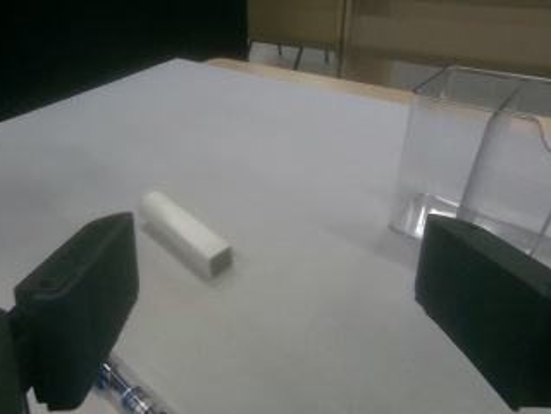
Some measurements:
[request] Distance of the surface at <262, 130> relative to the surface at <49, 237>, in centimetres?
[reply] I get 24.0 centimetres.
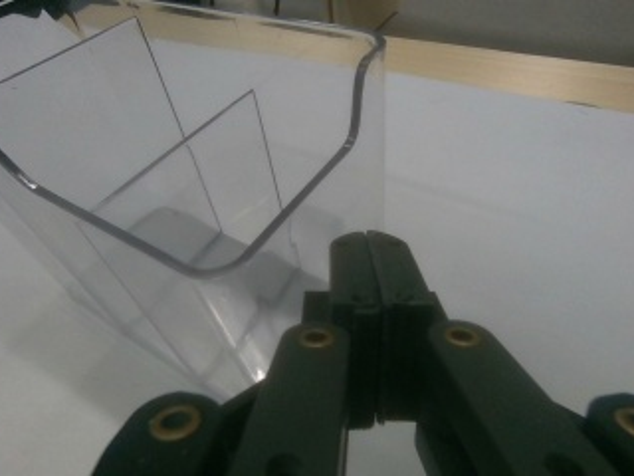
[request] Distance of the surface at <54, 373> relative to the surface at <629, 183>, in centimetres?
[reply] I get 25.6 centimetres.
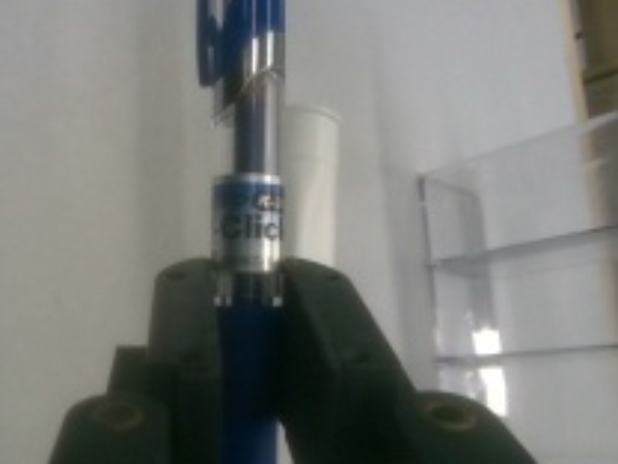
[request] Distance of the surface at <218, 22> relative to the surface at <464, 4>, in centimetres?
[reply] I get 32.4 centimetres.
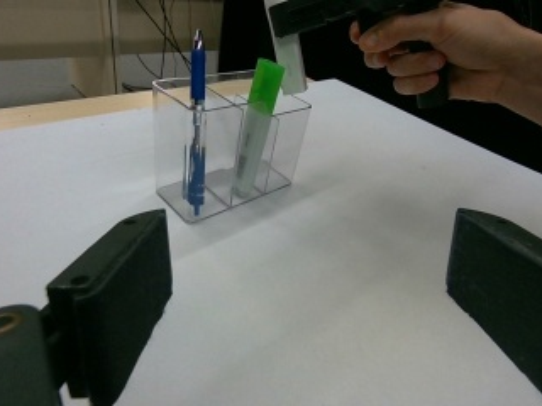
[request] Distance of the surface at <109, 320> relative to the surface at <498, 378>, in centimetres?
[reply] I get 26.2 centimetres.
